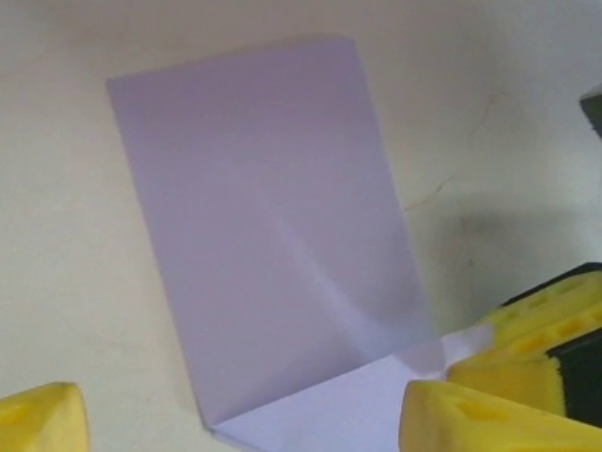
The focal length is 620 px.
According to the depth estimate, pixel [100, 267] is 6.2 inches from the camera.
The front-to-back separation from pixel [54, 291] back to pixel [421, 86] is 4.0 inches.
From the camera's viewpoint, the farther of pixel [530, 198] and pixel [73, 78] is pixel [530, 198].
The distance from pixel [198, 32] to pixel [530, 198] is 7.2 inches.
